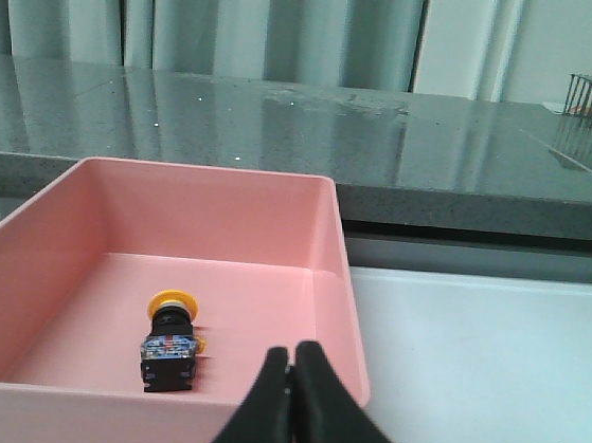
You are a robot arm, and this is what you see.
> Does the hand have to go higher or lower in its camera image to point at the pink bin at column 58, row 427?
down
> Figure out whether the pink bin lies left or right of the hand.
left
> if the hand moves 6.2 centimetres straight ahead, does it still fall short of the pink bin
yes
